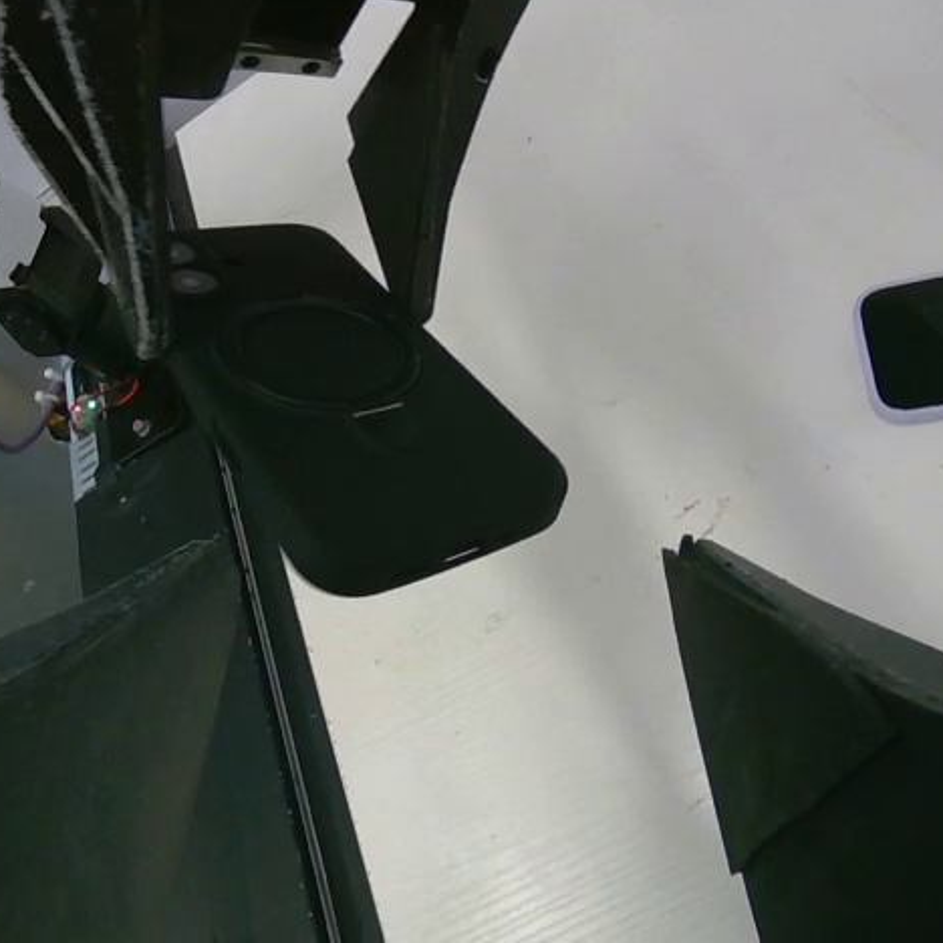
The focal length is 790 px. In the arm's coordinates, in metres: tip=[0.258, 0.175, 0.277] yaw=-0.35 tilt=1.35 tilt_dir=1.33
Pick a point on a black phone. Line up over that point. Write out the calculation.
Black phone: at (389, 468)
Spot straight below the gripper: (685, 722)
Offset right in the image ≈ -0.026 m
Offset up in the image ≈ 0.032 m
Image right, in the arm's axes = (cos(yaw), sin(yaw)) = (cos(-0.35), sin(-0.35)) = (0.939, -0.343)
Image up, in the arm's axes = (-sin(yaw), cos(yaw)) = (0.343, 0.939)
Move = offset right × image right + offset up × image up = -0.026 × (0.939, -0.343) + 0.032 × (0.343, 0.939) = (-0.013, 0.039) m
New position = tip + move = (0.258, 0.175) + (-0.013, 0.039) = (0.245, 0.214) m
Length of the move = √((-0.013)² + 0.039²) = 0.041 m
Lined up before the move (within 0.02 m)? 0.041 ≥ 0.02, so no
